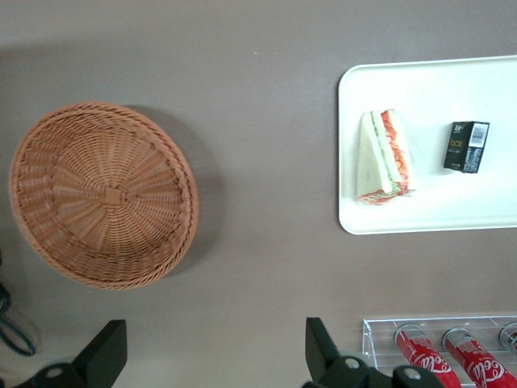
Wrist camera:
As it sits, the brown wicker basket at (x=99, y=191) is 5.8 cm tall.
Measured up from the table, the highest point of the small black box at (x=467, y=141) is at 5.3 cm.
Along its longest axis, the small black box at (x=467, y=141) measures 7.1 cm.
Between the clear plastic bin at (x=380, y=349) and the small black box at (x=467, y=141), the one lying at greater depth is the clear plastic bin.
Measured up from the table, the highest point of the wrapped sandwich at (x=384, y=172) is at 10.5 cm.
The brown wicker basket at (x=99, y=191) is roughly 28.6 cm across.
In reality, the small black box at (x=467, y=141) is 4.8 cm wide.
